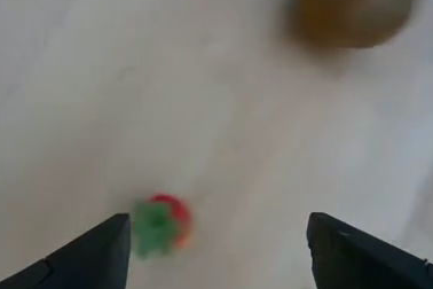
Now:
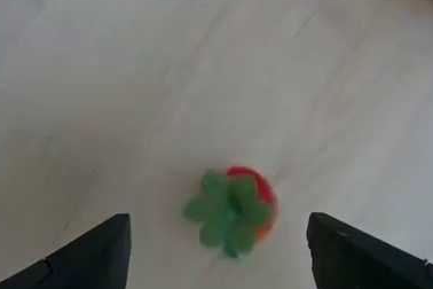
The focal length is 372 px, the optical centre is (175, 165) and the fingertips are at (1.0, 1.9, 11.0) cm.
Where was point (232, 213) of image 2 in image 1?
[155, 229]
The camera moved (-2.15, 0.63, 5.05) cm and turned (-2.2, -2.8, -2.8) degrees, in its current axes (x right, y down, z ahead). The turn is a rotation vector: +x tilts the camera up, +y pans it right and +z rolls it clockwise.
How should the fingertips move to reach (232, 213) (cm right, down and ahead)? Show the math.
Match in image 1: (155, 229)
Lens distortion: small
Without the rotation = (155, 229) rotated by (2.2, 2.8, 2.8) degrees = (171, 214)
Parallax in x = 171 - 232 = -61 px
Pixels from centre = 171 - 175 = -4 px
Depth = (focal length * move right - pixels from centre * move ahead) / parallax = (372 * (-2.15) - (-4) * 5.05) / (-61) = (-799.8 - (-20.2)) / (-61) = -779.6 / (-61) = 12.8 cm
Right of the camera = (x - centre x) * depth / focal length = (232 - 175) * 12.8 / 372 = 2.0 cm
Down from the camera = (y - centre y) * depth / focal length = (213 - 165) * 12.8 / 372 = 1.7 cm
Offset = (right, down, depth) - fingertips = (2.0, 1.7, 12.8) - (1.0, 1.9, 11.0) = (1.0, -0.2, 1.8) cm
Is that point where the fingertips would close? no
